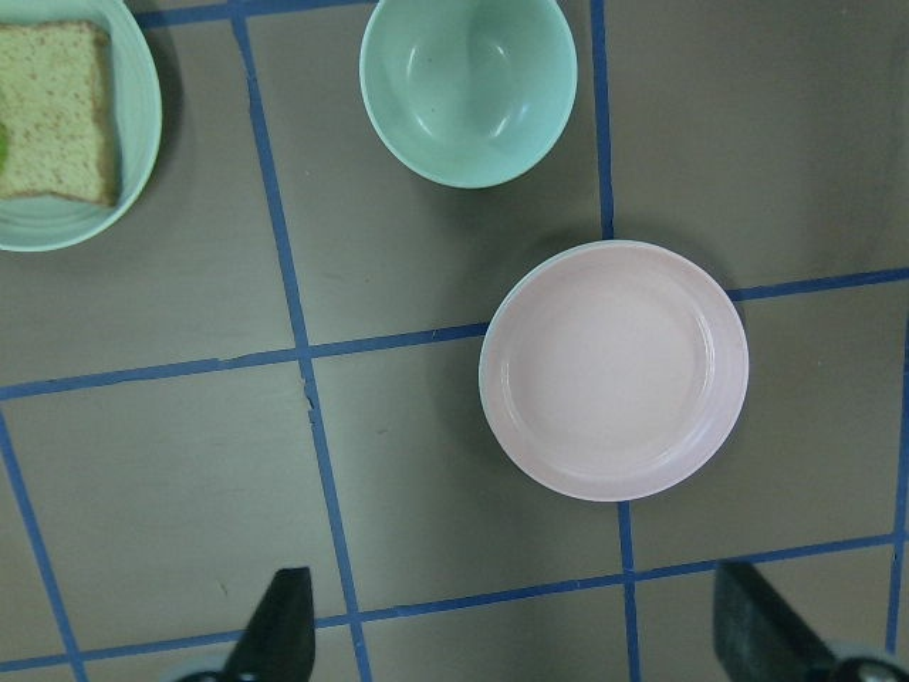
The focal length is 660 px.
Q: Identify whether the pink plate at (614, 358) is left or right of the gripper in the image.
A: right
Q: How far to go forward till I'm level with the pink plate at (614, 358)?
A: 35.7 cm
